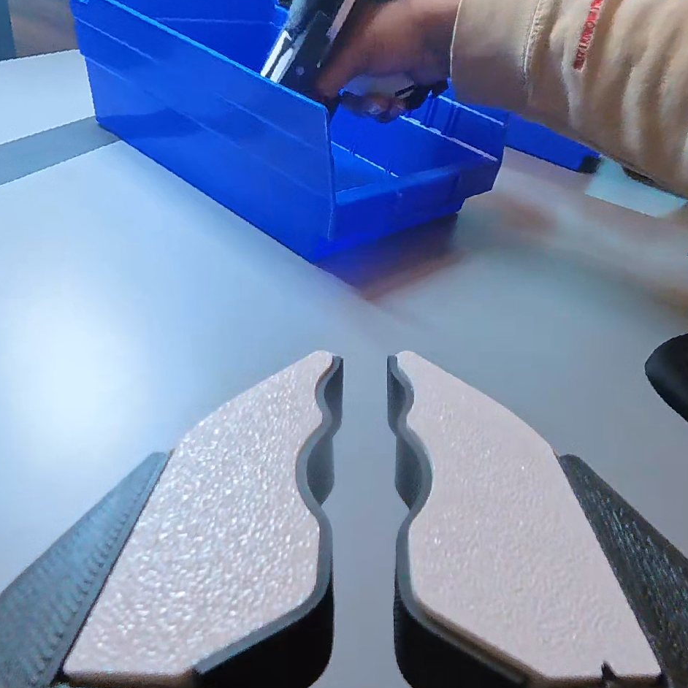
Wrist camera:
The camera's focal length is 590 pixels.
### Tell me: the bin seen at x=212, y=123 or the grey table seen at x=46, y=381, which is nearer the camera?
Pretty sure it's the grey table.

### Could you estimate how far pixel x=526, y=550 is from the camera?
Close to 7.5 centimeters.

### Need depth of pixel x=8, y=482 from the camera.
22.8 centimeters from the camera.

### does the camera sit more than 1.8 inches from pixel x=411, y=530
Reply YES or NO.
YES

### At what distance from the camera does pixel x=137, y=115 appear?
48.1 centimeters, roughly.

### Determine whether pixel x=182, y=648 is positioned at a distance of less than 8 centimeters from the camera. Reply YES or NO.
YES

